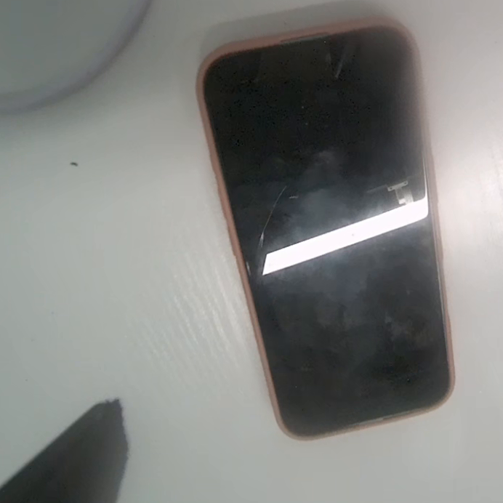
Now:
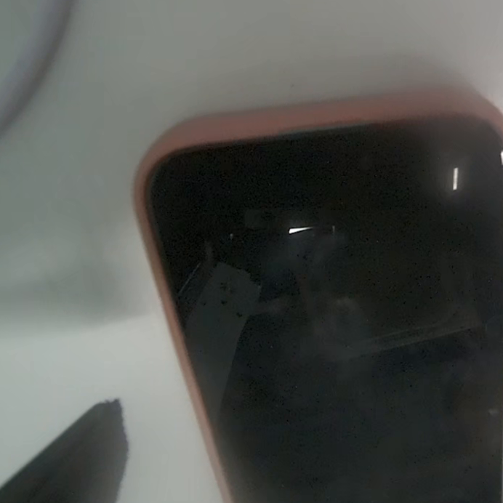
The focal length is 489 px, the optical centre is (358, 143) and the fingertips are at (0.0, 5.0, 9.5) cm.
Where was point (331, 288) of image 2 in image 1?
[318, 144]
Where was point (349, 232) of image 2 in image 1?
[327, 105]
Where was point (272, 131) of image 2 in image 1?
[278, 40]
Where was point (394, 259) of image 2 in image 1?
[355, 123]
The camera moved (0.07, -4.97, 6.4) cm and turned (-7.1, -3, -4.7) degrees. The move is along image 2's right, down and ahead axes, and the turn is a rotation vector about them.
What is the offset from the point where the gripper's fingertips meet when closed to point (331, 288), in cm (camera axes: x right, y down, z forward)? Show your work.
In image 1: (318, 144)
Lens distortion: small
Corrected for the turn = (318, 144) rotated by (7.1, 3, 4.7) degrees = (346, 81)
Shift in y = 81 − 288 = -207 px
Pixels from centre = 81 − 143 = -62 px
Depth = (focal length × move down − pixels from centre × move ahead) / shift = (489 × (-4.97) − (-62) × 6.4) / (-207) = (-2430.33 − (-396.8)) / (-207) = -2033.53 / (-207) = 9.8 cm
Right of the camera ≈ -0.5 cm
Down from the camera ≈ 2.7 cm
From the fingertips = (right, down, depth) − fingertips = (-0.5, 2.7, 9.8) − (0.0, 5.0, 9.5) = (-0.5, -2.3, 0.3) cm
If I closed now, would that point be between the fingertips? no
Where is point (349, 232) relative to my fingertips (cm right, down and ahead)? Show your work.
In image 1: (327, 105)
Lens distortion: small
Corrected for the turn = (327, 105) rotated by (7.1, 3, 4.7) degrees = (358, 42)
Shift in y = 42 − 232 = -190 px
Pixels from centre = 42 − 143 = -101 px
Depth = (focal length × move down − pixels from centre × move ahead) / shift = (489 × (-4.97) − (-101) × 6.4) / (-190) = (-2430.33 − (-646.4)) / (-190) = -1783.93 / (-190) = 9.4 cm
Right of the camera = (x − centre x) × depth / focal length = (349 − 358) × 9.4 / 489 = -0.2 cm
Down from the camera = (y − centre y) × depth / focal length = (232 − 143) × 9.4 / 489 = 1.7 cm
From the fingertips = (right, down, depth) − fingertips = (-0.2, 1.7, 9.4) − (0.0, 5.0, 9.5) = (-0.2, -3.3, -0.1) cm
If I closed now, would that point be between the fingertips? no
